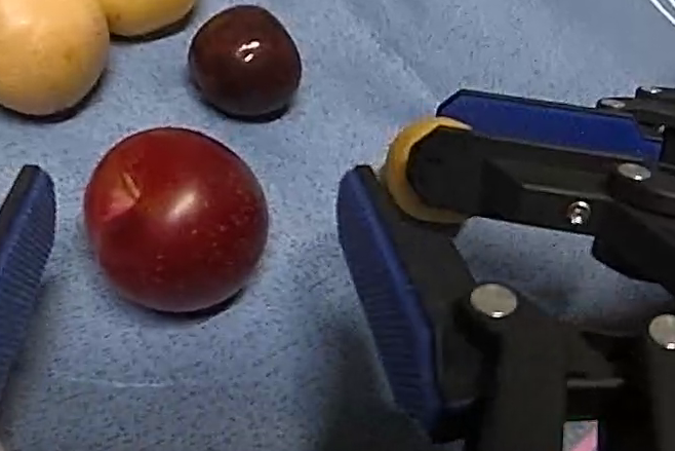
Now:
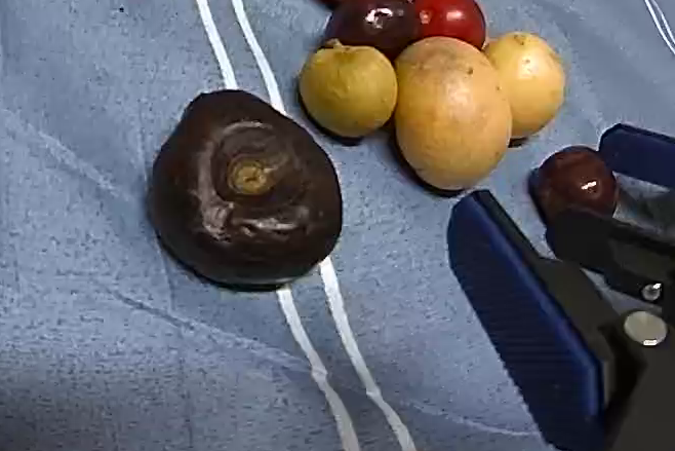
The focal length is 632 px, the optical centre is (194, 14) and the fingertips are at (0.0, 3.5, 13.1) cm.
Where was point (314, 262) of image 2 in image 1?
out of view
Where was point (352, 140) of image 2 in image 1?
out of view
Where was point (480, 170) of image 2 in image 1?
[63, 80]
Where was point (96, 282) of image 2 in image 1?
out of view
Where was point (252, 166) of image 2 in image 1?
out of view
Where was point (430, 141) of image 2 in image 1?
out of view
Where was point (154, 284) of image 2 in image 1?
out of view
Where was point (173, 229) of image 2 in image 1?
out of view
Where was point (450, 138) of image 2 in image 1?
out of view
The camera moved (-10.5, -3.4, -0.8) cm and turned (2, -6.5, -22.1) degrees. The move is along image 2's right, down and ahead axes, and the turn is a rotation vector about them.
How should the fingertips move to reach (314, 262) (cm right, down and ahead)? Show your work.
Same point in image 1: out of view, so can't triangulate
Depth by eye ≈ 13.6 cm
Right of the camera ≈ 2.8 cm
Down from the camera ≈ 5.7 cm
From the fingertips = (right, down, depth) - fingertips = (2.8, 5.7, 13.6) - (0.0, 3.5, 13.1) = (2.8, 2.2, 0.5) cm
Is that point where the fingertips would close? no
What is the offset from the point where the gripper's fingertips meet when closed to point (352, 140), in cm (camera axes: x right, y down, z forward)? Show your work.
Same point in image 1: out of view, so can't triangulate
Depth by eye ≈ 18.3 cm
Right of the camera ≈ 4.7 cm
Down from the camera ≈ 3.8 cm
From the fingertips = (right, down, depth) - fingertips = (4.7, 3.8, 18.3) - (0.0, 3.5, 13.1) = (4.7, 0.3, 5.2) cm
Is that point where the fingertips would close? no
